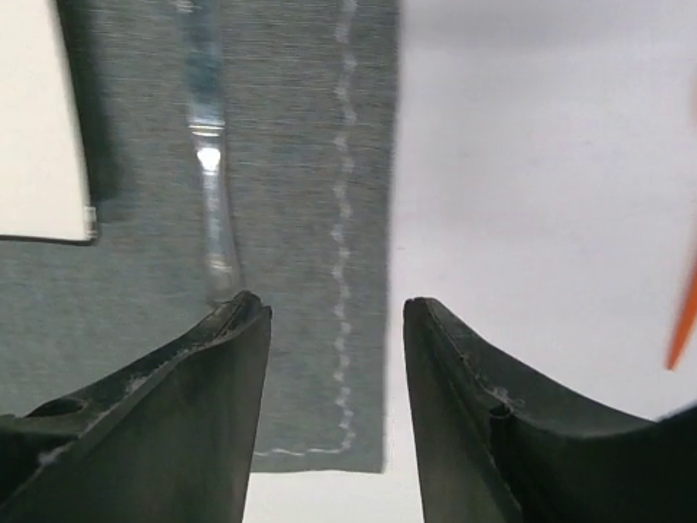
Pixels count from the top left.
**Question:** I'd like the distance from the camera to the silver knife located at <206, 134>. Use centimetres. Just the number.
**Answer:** 23.9

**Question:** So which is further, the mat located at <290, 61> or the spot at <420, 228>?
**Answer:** spot at <420, 228>

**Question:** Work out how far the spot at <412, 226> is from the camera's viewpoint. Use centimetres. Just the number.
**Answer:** 26.9

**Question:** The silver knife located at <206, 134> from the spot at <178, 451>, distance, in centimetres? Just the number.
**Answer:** 18.6

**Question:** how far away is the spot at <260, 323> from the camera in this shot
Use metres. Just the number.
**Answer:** 0.145

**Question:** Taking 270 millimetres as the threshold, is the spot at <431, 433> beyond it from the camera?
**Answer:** nope

